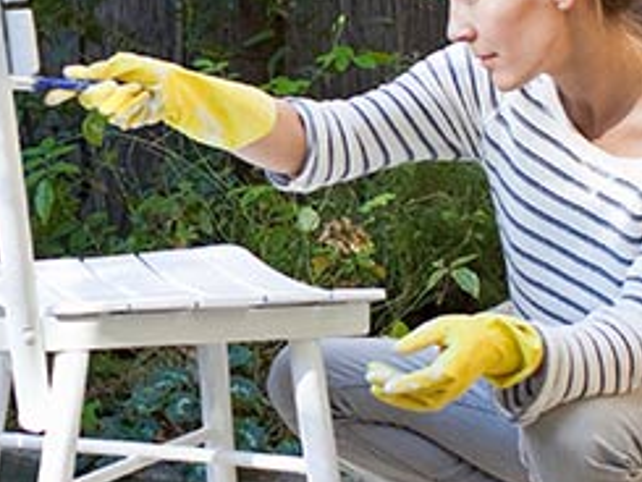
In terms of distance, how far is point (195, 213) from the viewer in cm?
462

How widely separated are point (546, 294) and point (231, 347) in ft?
4.15

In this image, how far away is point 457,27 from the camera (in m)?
3.00

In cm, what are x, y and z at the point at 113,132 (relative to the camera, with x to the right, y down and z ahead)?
(-45, -24, 521)

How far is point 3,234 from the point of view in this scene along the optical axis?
9.12ft

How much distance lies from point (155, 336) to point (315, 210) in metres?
1.73

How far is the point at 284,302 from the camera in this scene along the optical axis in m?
2.90

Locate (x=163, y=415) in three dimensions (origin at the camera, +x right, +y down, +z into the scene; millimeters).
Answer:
(-285, 318, 4280)

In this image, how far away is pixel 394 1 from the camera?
5.93 m

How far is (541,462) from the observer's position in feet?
9.69

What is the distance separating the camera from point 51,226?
4.75 meters

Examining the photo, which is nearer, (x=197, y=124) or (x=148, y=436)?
(x=197, y=124)

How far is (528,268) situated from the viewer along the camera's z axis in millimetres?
3148

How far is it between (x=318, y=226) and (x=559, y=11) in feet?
5.32

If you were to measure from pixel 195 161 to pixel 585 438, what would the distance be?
210 centimetres

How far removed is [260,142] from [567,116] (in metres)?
0.42

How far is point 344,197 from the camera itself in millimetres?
4661

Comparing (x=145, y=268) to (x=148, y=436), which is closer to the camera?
(x=145, y=268)

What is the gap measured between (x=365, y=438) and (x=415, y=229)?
151cm

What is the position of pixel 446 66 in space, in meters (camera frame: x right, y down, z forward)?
(0.18, -0.24, 3.26)
